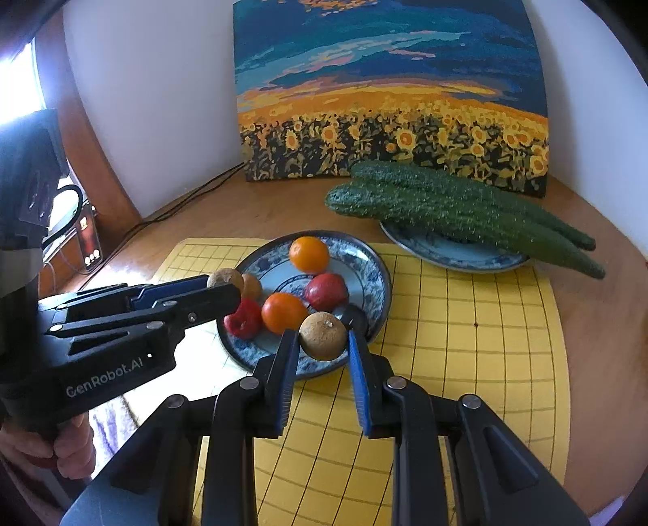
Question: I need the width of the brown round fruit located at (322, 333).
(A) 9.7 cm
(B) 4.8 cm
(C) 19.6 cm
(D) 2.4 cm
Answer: (D)

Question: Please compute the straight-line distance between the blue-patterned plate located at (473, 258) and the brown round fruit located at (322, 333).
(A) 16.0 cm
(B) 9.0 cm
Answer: (A)

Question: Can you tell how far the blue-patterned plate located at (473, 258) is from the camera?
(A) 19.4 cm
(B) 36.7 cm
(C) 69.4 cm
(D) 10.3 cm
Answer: (A)

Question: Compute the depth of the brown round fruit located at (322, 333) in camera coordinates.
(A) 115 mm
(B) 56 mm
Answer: (A)

